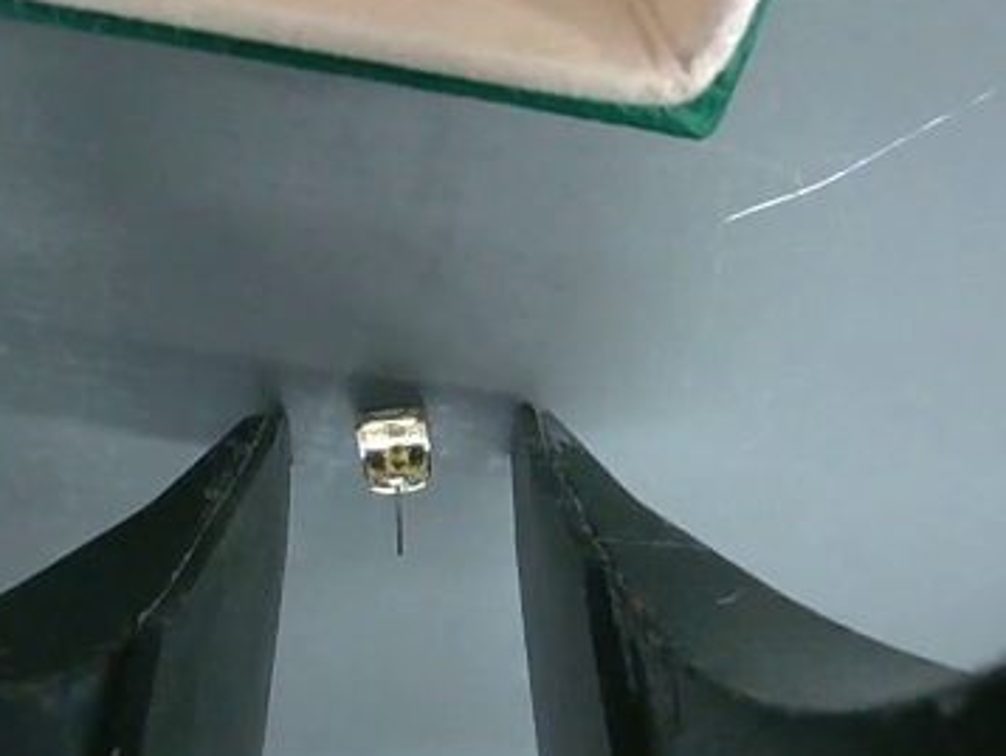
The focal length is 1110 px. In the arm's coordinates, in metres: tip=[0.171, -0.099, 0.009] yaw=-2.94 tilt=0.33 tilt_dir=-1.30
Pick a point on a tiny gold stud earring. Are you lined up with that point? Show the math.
Tiny gold stud earring: at (395, 449)
Spot straight below the gripper: (396, 439)
Error right in the image ≈ 0.000 m
Error up in the image ≈ 0.000 m
Image right, in the arm's axes = (cos(yaw), sin(yaw)) = (cos(-2.94), sin(-2.94)) = (-0.980, -0.200)
Image up, in the arm's axes = (-sin(yaw), cos(yaw)) = (0.200, -0.980)
Move = error right × image right + error up × image up = 0.000 × (-0.980, -0.200) + 0.000 × (0.200, -0.980) = (0.000, 0.000) m
Target = tip + move = (0.171, -0.099) + (0.000, 0.000) = (0.171, -0.099) m
Distance to move = √(0.000² + 0.000²) = 0.000 m
Lined up (within 0.02 m)? 0.000 < 0.02, so yes
